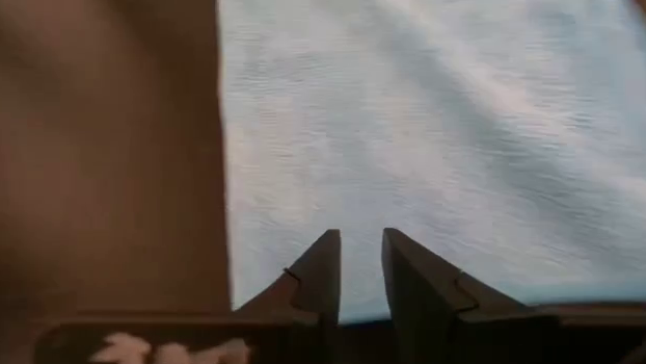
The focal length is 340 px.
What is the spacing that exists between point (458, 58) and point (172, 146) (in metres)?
0.158

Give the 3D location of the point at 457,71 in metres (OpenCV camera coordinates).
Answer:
(0.068, -0.056, 0.168)

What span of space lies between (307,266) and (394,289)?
0.093ft

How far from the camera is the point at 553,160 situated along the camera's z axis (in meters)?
0.147

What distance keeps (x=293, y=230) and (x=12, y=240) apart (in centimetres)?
15.8

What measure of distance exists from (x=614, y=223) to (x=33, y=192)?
289mm

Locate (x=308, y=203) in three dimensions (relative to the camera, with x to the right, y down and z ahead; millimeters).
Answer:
(-7, 10, 161)

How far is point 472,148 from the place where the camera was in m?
0.155

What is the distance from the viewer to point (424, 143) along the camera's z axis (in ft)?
0.525

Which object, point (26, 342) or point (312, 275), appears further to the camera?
point (26, 342)

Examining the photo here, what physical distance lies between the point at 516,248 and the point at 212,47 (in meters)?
0.191

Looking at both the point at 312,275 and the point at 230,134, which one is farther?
the point at 230,134

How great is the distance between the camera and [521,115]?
155mm

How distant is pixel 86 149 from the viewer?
7.63 inches

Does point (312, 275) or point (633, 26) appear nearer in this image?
point (312, 275)

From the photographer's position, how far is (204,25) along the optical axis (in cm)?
20.5

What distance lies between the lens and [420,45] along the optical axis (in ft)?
0.577

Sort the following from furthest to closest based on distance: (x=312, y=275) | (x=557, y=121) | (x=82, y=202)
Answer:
1. (x=82, y=202)
2. (x=557, y=121)
3. (x=312, y=275)

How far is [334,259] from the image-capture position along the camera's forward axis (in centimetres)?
8.0

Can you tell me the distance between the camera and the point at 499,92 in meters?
0.161

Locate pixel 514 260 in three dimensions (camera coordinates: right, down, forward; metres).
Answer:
(0.079, 0.032, 0.135)

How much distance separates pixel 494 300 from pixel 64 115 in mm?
244

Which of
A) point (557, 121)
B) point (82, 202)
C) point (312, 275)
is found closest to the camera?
point (312, 275)
